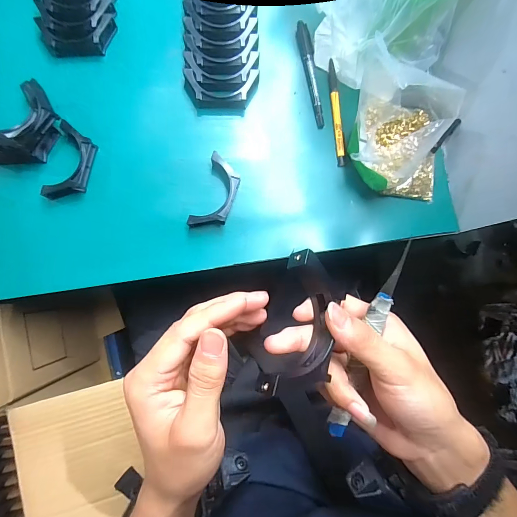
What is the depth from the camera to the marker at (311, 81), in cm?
41.6
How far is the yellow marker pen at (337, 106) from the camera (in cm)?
41.4
